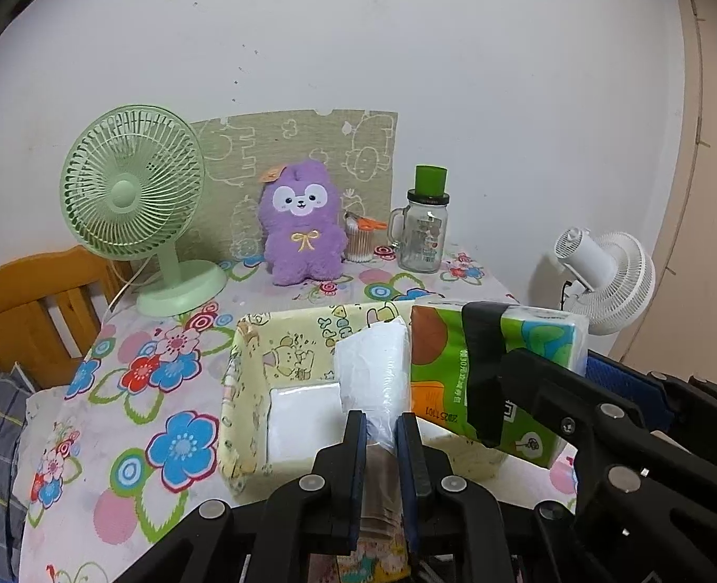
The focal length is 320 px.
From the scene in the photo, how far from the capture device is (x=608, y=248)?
2.126ft

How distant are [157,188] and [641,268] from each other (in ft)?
2.989

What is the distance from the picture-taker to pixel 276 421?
0.916 ft

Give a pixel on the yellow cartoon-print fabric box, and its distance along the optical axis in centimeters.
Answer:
[249,380], 23.9 centimeters

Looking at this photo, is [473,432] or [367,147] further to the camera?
[367,147]

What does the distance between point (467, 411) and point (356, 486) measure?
2.40 inches

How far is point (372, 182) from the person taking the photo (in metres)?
0.614

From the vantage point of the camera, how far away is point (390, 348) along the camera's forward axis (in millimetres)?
137

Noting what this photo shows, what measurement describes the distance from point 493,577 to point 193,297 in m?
0.518

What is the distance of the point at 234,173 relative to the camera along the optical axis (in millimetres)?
545

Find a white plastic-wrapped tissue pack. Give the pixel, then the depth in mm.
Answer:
(372, 374), 131 mm

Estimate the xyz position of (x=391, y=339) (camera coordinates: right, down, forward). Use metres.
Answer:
(0.014, 0.021, 0.139)

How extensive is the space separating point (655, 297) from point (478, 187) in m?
0.881

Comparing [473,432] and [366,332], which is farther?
[366,332]

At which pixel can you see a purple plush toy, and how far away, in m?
(304, 224), 0.504 m

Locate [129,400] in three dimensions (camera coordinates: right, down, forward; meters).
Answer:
(-0.273, 0.115, 0.294)

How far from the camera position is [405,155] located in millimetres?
599

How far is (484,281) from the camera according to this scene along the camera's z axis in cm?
54.9

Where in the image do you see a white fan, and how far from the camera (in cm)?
(604, 277), 61.2 cm

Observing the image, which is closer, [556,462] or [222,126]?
[556,462]

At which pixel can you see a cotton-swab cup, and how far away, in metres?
[359, 238], 0.576 metres

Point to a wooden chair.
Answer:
(22,306)

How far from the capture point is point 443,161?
619 mm
